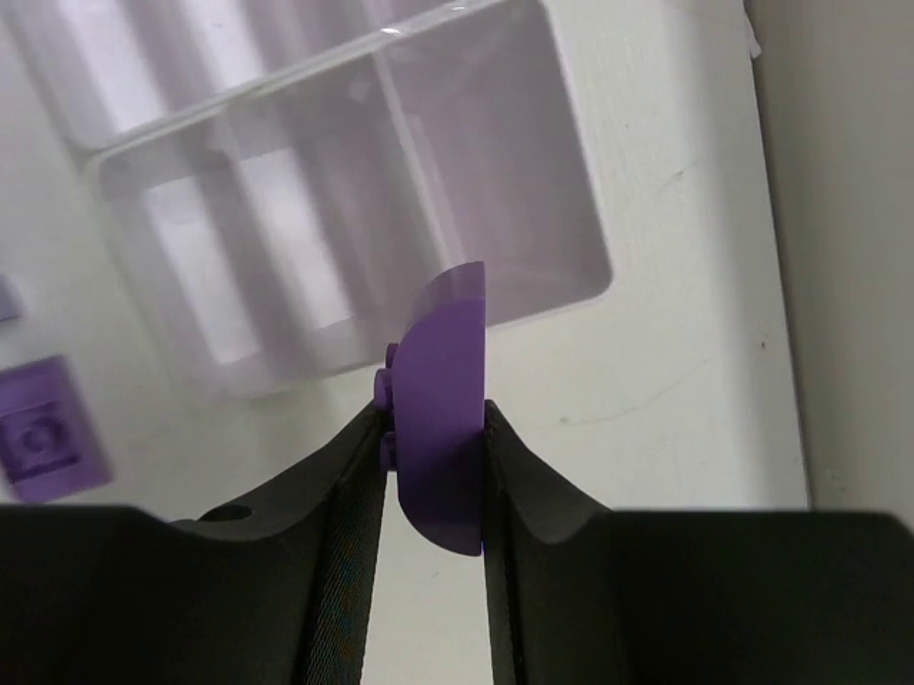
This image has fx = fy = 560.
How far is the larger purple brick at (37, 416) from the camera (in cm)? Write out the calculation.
Physical span ≈ 6.0 cm
Edges: (21, 367), (64, 495)
Apparent span = √((64 - 21)² + (495 - 367)²) = 135 px
Distance = focal length × physical span / apparent span = 560 × 6.0 / 135 = 24.9 cm
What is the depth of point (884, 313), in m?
0.336
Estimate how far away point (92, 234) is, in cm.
24.8
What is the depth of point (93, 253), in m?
0.249
